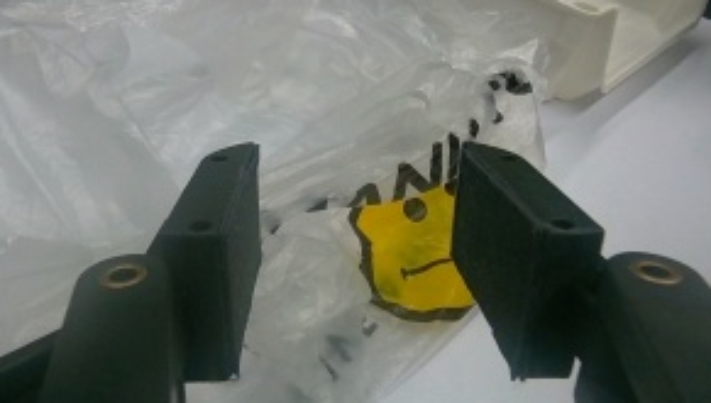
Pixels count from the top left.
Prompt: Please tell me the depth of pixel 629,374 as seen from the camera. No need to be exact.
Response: 0.07m

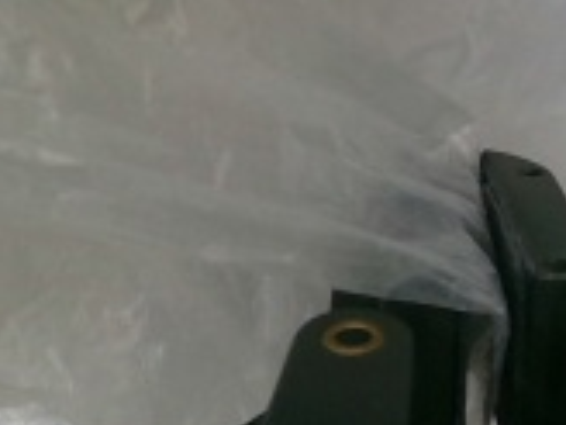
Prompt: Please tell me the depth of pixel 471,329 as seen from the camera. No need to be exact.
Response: 0.08m

